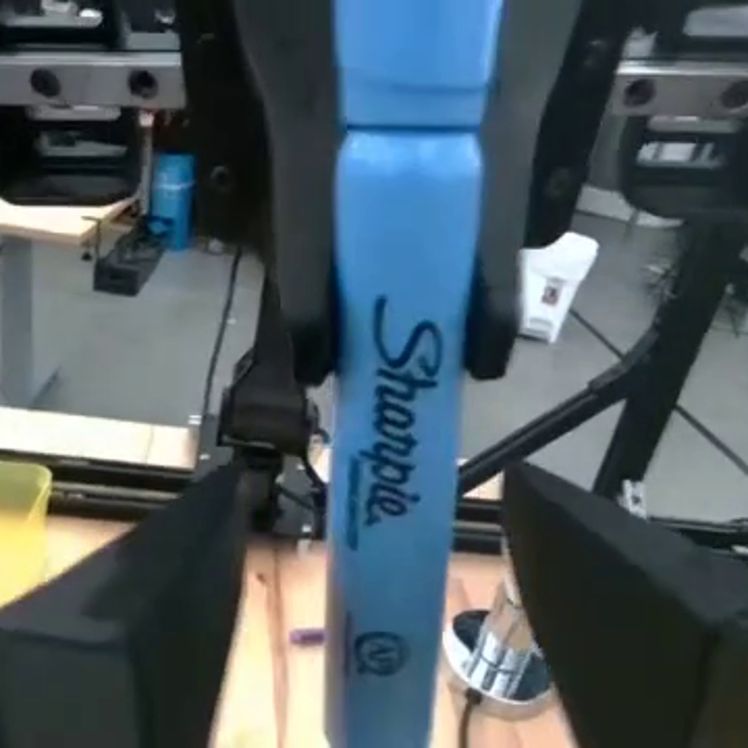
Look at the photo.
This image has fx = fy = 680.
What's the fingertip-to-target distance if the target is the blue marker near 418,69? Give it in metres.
0.065 m
